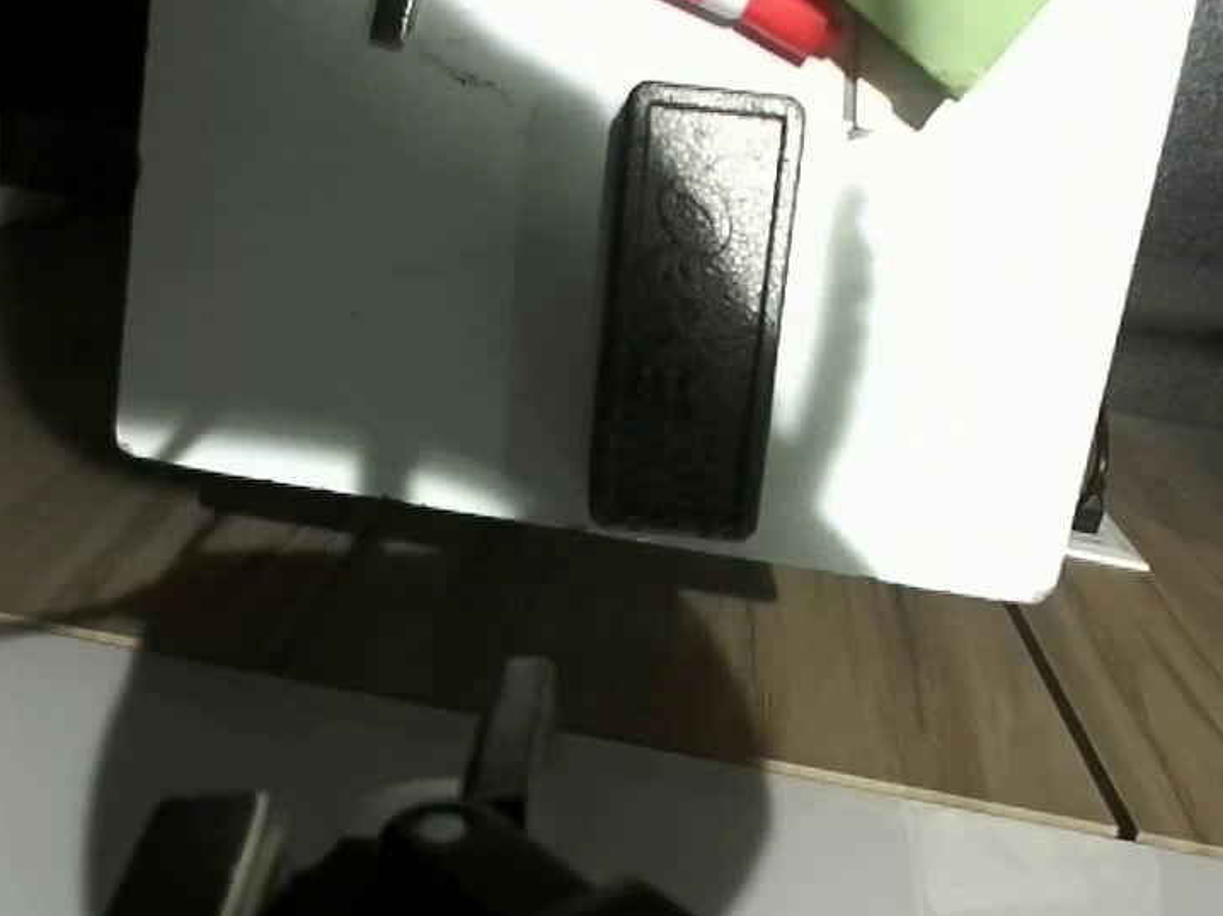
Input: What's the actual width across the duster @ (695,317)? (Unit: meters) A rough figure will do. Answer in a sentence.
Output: To fit around the duster @ (695,317), the fingers should spread 0.05 m.
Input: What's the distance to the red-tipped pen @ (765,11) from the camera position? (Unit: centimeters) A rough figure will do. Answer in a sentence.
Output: The distance from the camera to the red-tipped pen @ (765,11) is 35 cm.
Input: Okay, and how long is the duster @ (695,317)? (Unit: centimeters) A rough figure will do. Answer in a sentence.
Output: The physical length of the duster @ (695,317) comes to roughly 13 cm.
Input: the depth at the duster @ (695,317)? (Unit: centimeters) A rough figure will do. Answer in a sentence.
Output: The range from the camera to the duster @ (695,317) is 38 cm.
